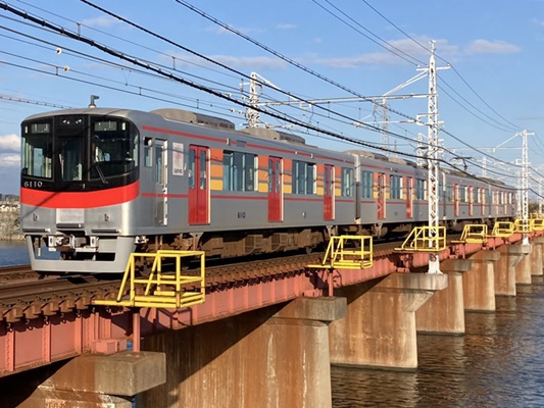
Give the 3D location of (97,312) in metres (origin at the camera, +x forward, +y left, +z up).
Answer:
(12.65, 2.95, -1.84)

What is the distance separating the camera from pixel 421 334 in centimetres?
4231

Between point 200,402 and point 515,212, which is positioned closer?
point 200,402

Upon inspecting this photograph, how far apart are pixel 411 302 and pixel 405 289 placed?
2.01 feet

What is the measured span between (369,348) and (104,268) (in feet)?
65.9

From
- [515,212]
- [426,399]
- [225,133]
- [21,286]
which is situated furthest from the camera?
[515,212]

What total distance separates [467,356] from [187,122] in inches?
942

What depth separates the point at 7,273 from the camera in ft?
54.1

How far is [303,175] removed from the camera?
79.4 feet

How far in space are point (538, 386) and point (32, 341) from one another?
25.2 metres

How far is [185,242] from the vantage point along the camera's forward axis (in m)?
17.3

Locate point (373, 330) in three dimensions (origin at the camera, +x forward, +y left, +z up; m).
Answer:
(32.75, -4.40, -5.54)

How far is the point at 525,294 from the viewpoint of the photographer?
207 ft

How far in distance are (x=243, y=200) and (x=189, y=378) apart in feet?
22.5

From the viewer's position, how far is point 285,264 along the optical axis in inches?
799

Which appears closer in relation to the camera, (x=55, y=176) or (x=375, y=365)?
(x=55, y=176)

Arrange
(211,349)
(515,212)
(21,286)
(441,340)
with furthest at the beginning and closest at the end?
(515,212), (441,340), (211,349), (21,286)

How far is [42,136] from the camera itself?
1594 centimetres

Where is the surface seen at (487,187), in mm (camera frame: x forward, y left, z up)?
(55308, -15834, 1238)

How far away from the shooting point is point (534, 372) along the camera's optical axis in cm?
3328

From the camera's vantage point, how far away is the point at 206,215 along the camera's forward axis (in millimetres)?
18192

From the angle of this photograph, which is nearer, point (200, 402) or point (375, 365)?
point (200, 402)

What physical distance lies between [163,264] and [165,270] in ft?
0.52
